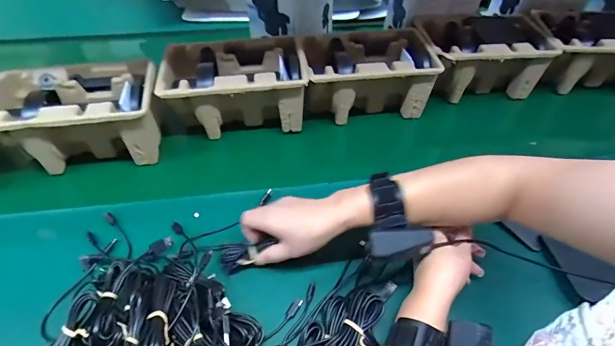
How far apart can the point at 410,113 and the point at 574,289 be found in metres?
0.358

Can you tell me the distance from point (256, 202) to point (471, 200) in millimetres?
285

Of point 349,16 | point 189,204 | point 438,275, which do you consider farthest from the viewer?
point 349,16

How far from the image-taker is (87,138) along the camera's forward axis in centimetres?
56.7

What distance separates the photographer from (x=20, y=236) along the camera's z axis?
48.8cm

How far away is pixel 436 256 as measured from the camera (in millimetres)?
398

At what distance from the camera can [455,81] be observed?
2.183 ft

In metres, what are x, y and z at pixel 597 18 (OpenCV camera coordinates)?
(0.555, -0.295, 0.719)

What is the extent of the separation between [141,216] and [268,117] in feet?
0.849

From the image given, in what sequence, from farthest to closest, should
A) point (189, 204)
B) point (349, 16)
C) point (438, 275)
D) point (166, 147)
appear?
point (349, 16) > point (166, 147) > point (189, 204) > point (438, 275)

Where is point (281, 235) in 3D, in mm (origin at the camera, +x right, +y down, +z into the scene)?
(-30, 71, 426)

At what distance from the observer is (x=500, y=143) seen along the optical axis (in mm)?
788

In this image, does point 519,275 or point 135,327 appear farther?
point 519,275

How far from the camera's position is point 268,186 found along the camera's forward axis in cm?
69.7

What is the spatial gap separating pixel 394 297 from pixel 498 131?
1.611 feet

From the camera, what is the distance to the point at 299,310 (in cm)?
43.0

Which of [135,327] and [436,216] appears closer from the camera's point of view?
[135,327]

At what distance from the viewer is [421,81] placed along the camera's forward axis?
617 mm

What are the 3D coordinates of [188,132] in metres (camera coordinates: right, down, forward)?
(-0.211, -0.071, 0.663)

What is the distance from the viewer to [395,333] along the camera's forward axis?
35.8 cm

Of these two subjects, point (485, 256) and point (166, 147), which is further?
point (166, 147)

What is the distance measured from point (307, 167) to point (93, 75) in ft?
1.245

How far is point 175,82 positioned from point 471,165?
0.460 m
